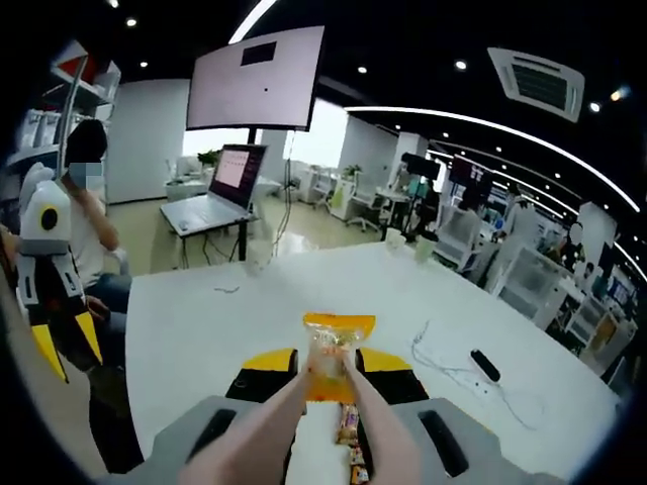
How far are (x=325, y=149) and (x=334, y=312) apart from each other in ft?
15.37

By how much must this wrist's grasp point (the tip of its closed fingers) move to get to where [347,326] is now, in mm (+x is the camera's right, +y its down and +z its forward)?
(3, -3, 11)

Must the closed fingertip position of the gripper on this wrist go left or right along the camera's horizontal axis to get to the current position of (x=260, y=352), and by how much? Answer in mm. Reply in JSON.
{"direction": "left", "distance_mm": 115}

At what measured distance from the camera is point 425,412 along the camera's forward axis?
0.05 meters

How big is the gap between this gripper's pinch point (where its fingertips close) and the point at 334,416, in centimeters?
20.7

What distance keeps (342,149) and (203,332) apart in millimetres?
4798

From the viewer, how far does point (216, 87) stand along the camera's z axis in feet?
1.76

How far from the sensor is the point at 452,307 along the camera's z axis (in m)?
0.51

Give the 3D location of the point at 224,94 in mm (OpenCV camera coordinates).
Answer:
(-366, -561, 555)

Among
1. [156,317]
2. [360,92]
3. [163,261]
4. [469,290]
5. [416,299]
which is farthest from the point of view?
[360,92]

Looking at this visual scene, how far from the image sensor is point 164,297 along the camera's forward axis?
315 millimetres

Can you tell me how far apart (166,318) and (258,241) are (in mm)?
324

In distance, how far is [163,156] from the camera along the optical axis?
2.58 m

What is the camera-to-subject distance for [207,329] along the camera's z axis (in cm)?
29.8

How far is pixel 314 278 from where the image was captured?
0.49 m

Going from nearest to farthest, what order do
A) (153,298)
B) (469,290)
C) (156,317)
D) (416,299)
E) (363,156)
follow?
(156,317), (153,298), (416,299), (469,290), (363,156)

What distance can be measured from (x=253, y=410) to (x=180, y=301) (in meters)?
0.37

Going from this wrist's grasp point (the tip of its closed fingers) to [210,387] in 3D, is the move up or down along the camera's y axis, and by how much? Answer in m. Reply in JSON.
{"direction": "down", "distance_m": 0.136}

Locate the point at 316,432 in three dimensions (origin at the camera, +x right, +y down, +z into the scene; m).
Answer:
(-0.013, 0.243, 0.207)

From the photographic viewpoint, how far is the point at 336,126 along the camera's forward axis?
4299 mm

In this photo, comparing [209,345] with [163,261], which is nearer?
[209,345]

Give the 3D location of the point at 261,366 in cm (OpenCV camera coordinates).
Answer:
(-2.9, 5.1, 8.2)

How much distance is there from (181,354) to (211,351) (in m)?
0.05

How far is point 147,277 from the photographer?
1.094ft

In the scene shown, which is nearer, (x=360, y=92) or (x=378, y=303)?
(x=378, y=303)

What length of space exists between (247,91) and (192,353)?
0.75 m

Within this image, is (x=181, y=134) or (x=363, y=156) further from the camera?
(x=363, y=156)
